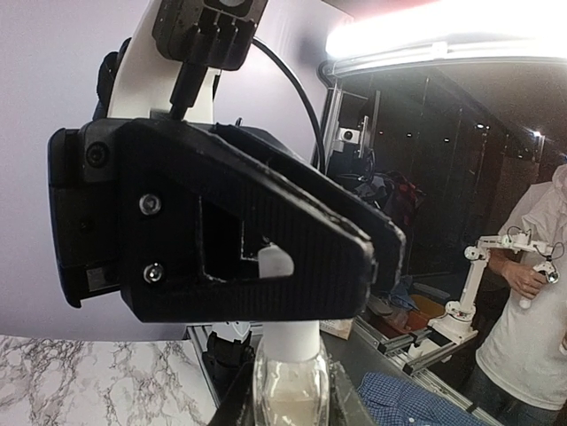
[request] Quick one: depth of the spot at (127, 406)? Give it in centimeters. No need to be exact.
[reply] About 43 centimeters
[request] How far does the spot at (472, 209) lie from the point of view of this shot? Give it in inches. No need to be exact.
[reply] About 135 inches
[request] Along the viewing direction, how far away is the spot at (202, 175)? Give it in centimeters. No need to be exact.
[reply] About 7 centimeters
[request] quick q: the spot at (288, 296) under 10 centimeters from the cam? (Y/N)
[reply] Y
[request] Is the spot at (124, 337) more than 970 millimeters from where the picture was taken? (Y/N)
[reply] N
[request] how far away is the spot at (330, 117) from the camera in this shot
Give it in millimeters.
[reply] About 740 millimeters
